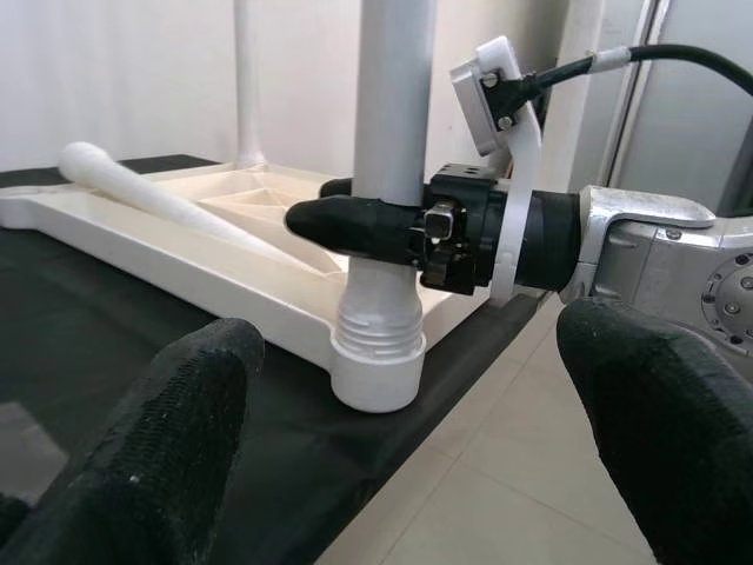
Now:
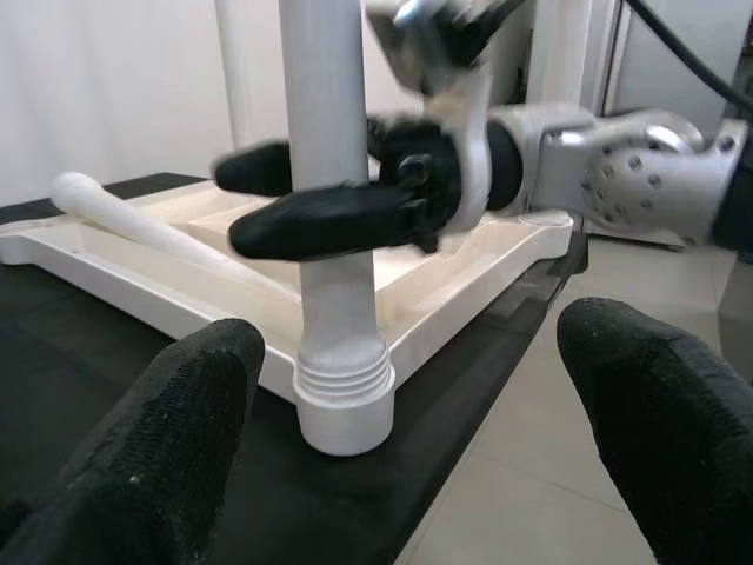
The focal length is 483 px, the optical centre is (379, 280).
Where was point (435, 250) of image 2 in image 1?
moved
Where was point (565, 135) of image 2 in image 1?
moved
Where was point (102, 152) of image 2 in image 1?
[109, 125]
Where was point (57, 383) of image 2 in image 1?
[52, 346]
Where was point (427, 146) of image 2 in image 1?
moved
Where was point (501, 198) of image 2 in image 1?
moved
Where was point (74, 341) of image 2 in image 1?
[71, 308]
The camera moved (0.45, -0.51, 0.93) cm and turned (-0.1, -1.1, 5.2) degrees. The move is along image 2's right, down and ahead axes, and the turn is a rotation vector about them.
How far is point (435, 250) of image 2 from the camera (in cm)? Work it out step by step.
Match in image 1: it moved, so can't triangulate
Depth by eye ~ 22.7 cm
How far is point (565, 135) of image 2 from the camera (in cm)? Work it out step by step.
Match in image 1: it moved, so can't triangulate
Depth by eye ~ 23.1 cm
